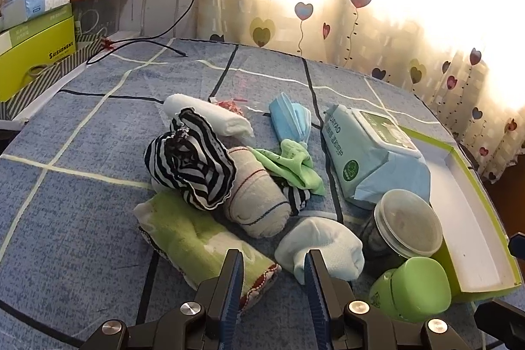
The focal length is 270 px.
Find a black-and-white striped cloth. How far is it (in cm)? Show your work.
Position in the image: (188, 159)
Endpoints: (163, 134), (229, 196)
Size in pixels = sqrt((229 - 163)^2 + (196 - 134)^2) = 91 px
Actual size ≈ 7.1 cm
Depth = focal length * actual size / size in pixels = 270 * 7.1 / 91 = 21.1 cm
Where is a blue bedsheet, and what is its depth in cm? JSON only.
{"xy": [47, 254], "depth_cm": 16.2}
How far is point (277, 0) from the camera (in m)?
0.504
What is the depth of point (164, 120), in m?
0.308
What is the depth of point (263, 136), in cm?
33.0
